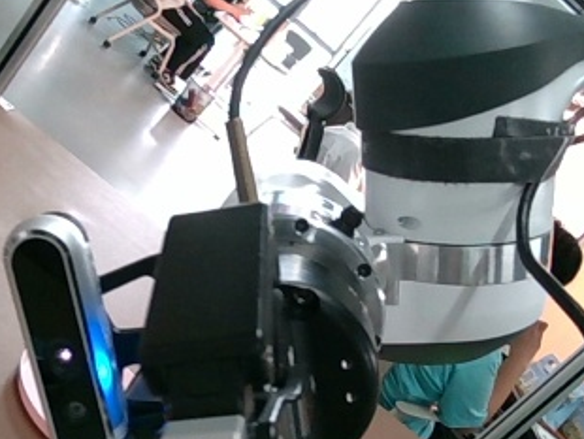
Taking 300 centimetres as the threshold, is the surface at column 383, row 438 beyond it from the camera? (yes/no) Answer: no
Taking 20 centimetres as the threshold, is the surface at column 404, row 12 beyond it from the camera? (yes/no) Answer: yes
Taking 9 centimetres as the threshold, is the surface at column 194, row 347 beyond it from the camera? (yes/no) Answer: yes
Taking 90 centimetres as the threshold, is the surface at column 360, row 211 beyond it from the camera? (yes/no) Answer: no
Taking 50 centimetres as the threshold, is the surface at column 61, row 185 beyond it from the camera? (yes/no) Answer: yes
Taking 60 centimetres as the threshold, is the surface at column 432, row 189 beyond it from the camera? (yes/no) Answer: no
